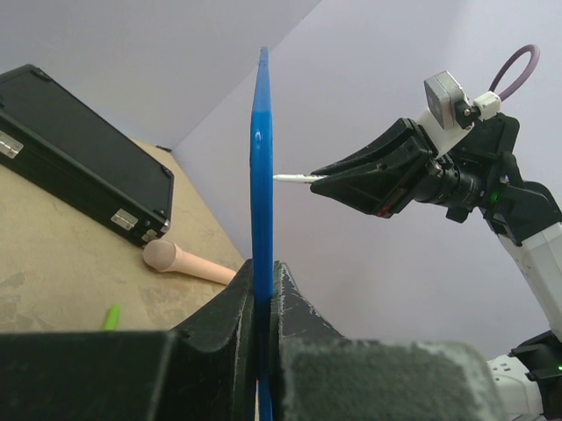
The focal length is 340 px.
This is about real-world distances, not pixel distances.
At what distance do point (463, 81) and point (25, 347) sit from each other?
915 millimetres

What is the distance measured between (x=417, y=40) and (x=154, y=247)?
29.96 inches

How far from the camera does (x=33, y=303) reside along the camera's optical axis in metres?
0.343

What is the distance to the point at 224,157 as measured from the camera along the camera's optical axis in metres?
0.953

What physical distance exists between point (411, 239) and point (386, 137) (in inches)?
18.18

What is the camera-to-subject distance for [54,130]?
46.8 cm

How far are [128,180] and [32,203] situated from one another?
136mm

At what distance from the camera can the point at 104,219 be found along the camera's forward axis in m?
0.504

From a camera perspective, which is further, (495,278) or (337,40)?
(337,40)

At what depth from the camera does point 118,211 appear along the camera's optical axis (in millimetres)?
503

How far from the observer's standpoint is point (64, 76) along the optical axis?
2.070ft

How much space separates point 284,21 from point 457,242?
2.303ft

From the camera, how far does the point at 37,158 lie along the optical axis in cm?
43.8

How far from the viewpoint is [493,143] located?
1.314 ft

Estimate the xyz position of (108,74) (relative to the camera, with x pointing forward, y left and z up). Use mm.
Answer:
(685, 360, 280)

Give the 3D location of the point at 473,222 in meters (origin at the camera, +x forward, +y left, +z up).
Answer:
(0.744, -0.409, -0.020)

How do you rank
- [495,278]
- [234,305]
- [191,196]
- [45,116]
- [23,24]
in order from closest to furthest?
[234,305]
[45,116]
[23,24]
[495,278]
[191,196]

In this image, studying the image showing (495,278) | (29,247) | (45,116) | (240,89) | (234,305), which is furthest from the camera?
(240,89)

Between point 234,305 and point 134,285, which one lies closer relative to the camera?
point 234,305

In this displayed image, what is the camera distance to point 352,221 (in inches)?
32.54

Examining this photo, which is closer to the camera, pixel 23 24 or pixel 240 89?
pixel 23 24

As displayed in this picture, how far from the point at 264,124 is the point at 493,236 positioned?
791 millimetres

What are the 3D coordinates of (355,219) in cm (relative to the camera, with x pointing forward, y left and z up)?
(82.4, -16.5, -1.5)
